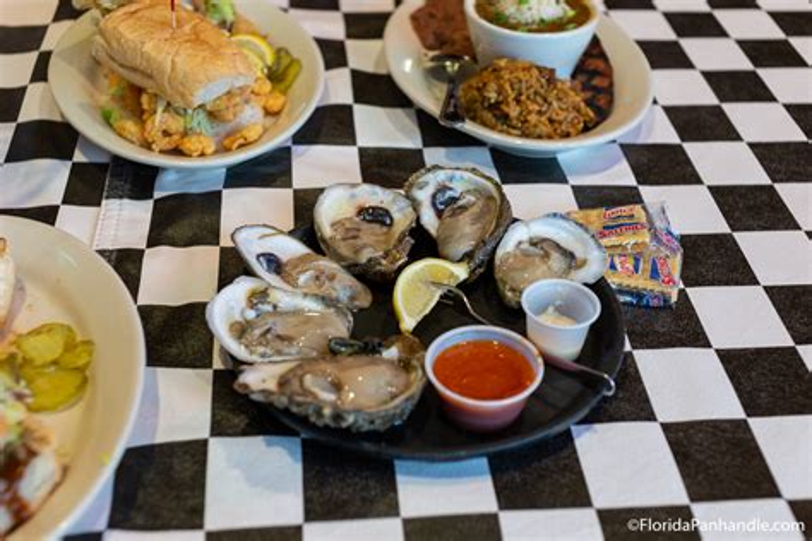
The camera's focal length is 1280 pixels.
Q1. Let's figure out how wide the dipping sauce cup at (x=478, y=406) is. Measure in cm.
A1. About 5.8 cm.

Q2. Any idea how far the black round plate at (x=430, y=418) is from the silver fork at (x=547, y=360) in cm?
A2. About 7.8 cm.

Q3. Is it the black round plate at (x=430, y=418) or the plastic wrapper at (x=638, y=252) that's farther from the camera?
A3. The plastic wrapper.

Q4. Estimate the physical length of the oyster shell at (x=343, y=386) from the picture. Measure in cm.
A4. About 9.7 cm.

